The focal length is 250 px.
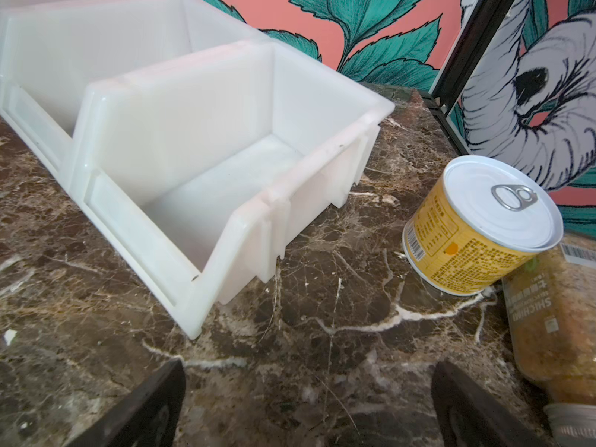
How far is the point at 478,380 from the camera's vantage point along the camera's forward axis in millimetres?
151

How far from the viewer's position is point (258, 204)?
115mm

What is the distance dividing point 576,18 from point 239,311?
424 mm

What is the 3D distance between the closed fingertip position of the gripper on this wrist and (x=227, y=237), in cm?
6.1

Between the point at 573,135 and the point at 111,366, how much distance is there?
44.1cm

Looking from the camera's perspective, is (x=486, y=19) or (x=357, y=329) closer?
(x=357, y=329)

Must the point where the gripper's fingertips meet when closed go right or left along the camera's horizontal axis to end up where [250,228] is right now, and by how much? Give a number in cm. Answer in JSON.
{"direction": "left", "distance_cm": 2.4}

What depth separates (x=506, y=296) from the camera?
0.578 ft

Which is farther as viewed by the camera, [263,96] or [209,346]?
[263,96]

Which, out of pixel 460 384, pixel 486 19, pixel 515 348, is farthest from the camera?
pixel 486 19

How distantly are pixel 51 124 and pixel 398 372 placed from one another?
0.27 metres

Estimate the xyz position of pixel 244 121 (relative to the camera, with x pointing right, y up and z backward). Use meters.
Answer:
(-0.048, 0.084, -0.229)

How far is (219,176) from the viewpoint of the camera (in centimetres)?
22.3

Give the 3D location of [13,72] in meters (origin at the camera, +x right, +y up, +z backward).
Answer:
(-0.218, 0.108, -0.202)

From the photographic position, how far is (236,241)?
0.11m

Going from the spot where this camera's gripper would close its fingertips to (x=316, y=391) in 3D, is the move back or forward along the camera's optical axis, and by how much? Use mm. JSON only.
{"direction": "forward", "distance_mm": 46}

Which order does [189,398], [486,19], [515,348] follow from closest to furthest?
[189,398] < [515,348] < [486,19]

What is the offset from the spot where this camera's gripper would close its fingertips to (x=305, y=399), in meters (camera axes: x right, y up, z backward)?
(0.000, -0.039, -0.044)

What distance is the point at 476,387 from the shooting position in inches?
2.95

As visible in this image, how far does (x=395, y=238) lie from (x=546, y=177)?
0.22 meters

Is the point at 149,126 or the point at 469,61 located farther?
the point at 469,61

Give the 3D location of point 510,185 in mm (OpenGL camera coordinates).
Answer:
(147, 24, -169)

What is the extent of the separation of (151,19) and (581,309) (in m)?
0.39

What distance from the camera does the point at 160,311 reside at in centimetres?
15.7

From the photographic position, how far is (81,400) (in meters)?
0.13

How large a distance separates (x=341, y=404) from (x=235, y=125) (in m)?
0.21

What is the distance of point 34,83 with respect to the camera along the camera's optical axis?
0.21 metres
